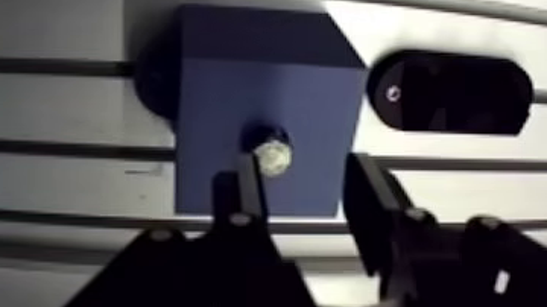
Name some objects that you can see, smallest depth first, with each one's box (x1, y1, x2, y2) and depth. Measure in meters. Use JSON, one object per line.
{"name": "blue box", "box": [175, 6, 366, 217], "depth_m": 0.225}
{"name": "black oval plastic part", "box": [134, 21, 182, 125], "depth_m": 0.289}
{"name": "black oval plastic part", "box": [368, 50, 533, 135], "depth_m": 0.292}

